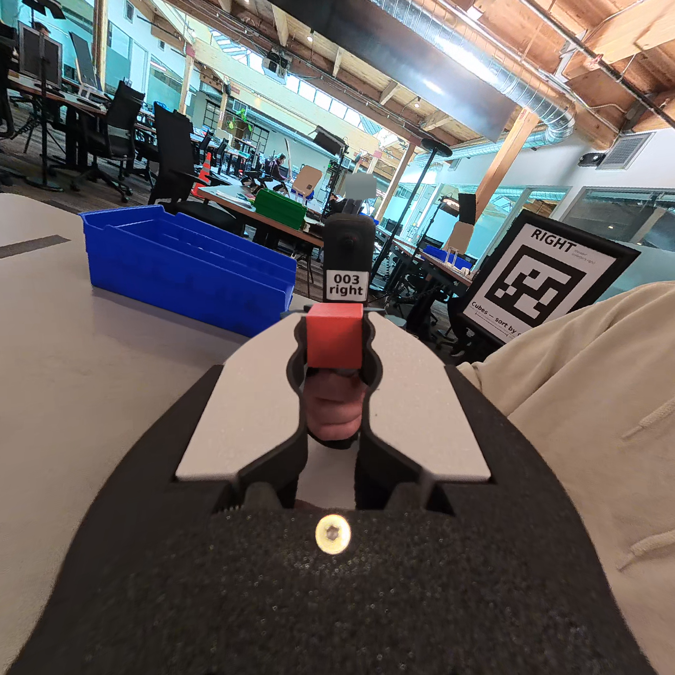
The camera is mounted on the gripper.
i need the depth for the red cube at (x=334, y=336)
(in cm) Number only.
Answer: 12.4
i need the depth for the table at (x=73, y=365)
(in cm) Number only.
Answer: 29.3
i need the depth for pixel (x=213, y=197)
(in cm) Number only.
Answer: 156.0
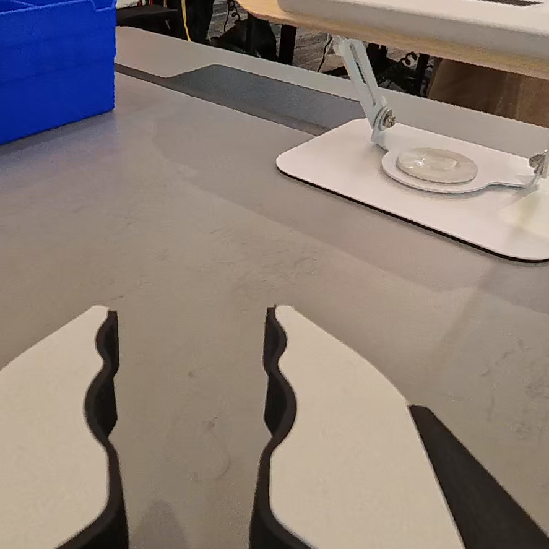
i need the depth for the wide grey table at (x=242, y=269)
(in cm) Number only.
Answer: 32.4
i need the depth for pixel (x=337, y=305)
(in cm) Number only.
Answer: 30.3
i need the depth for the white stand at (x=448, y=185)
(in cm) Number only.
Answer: 42.7
